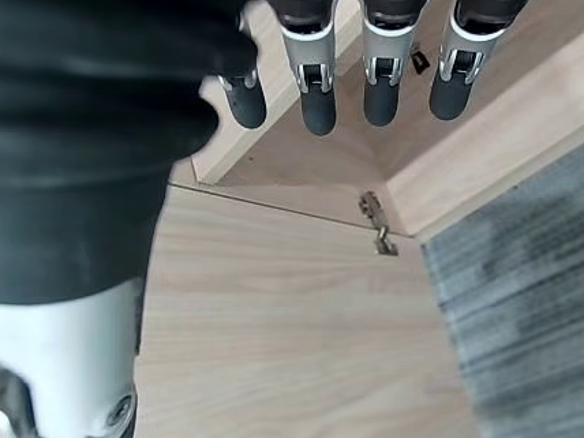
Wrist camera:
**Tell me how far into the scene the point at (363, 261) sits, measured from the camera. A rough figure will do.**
53 cm.

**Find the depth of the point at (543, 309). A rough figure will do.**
59 cm.

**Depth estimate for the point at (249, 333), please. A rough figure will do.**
37 cm.

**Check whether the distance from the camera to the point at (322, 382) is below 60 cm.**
Yes.

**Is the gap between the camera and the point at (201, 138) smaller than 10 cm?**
Yes.

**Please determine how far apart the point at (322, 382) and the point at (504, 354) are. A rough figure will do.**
35 cm.

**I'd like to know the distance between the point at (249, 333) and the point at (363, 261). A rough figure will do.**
21 cm.

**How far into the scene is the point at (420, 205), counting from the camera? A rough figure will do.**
67 cm.

